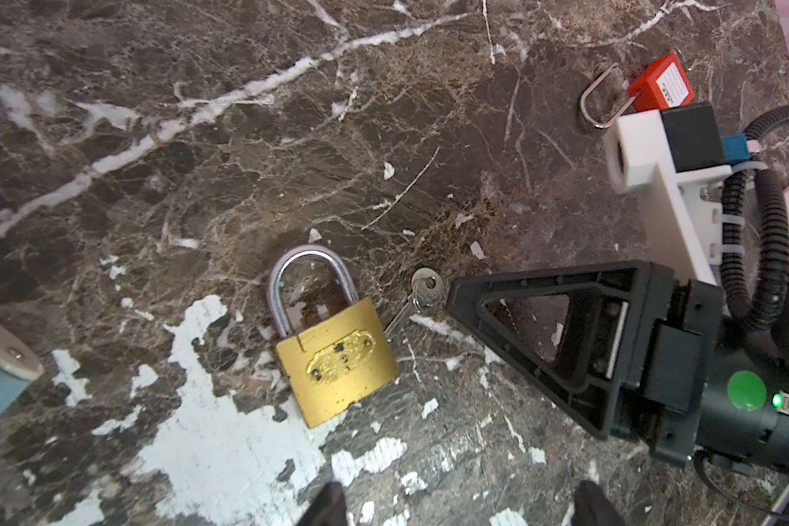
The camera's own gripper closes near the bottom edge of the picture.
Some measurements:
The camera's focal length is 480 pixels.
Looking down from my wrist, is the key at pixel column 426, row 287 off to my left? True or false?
True
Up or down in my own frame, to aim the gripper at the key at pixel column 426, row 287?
Down
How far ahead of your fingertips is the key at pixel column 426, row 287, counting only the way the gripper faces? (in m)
0.163 metres
